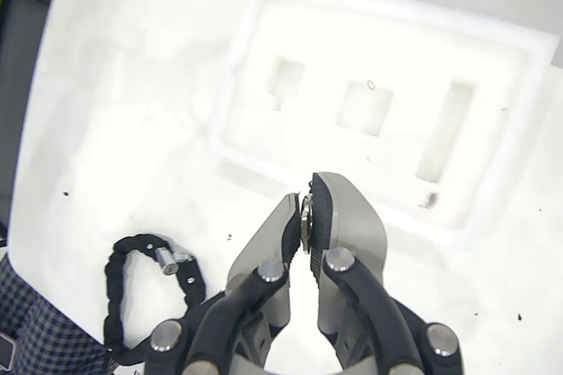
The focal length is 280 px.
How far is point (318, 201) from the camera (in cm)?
10.8
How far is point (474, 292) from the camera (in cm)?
29.6
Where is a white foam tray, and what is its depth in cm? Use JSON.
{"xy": [531, 90], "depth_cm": 23.7}
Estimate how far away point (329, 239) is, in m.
0.096
